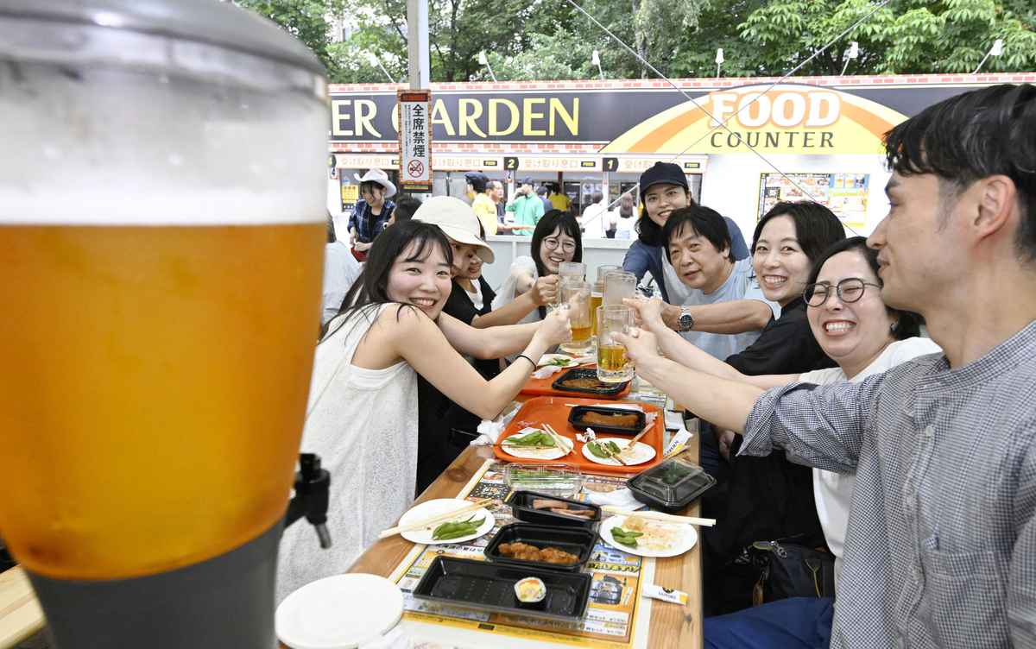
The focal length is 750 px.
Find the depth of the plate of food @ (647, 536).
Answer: 125.1 centimetres
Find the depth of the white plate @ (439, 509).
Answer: 134.2 centimetres
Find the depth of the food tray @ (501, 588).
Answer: 110.4 centimetres
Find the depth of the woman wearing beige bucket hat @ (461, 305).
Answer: 246.6 centimetres
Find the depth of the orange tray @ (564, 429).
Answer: 181.5 centimetres
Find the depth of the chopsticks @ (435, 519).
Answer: 129.4 centimetres
